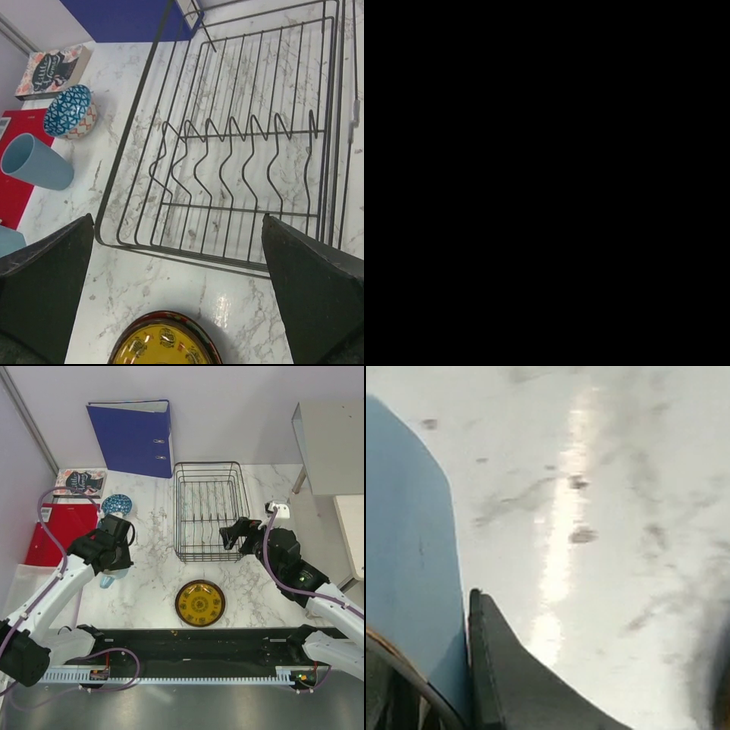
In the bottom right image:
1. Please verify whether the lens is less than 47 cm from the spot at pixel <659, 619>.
yes
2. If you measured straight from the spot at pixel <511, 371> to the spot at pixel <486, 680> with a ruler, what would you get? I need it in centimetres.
about 19.1 cm
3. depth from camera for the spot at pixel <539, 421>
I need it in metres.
about 0.271 m
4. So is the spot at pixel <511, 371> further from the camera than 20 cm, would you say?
yes
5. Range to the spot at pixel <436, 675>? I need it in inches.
about 3.7 in
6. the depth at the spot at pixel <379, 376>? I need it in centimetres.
about 25.0 cm
